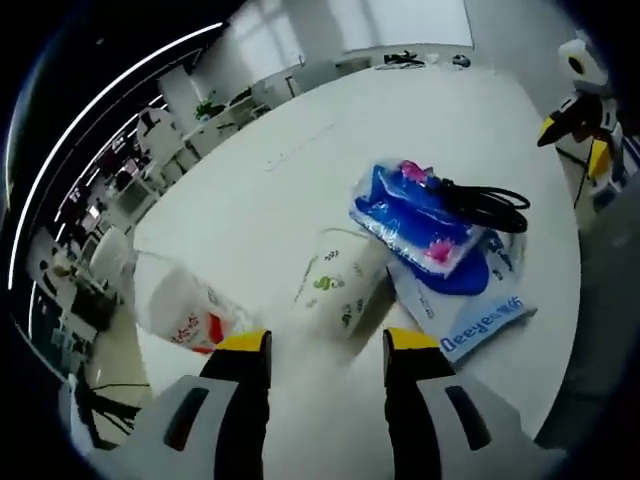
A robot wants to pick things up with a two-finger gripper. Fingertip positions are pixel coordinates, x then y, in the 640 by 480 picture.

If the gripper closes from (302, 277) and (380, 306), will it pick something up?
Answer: Yes

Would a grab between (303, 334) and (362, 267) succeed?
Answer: No

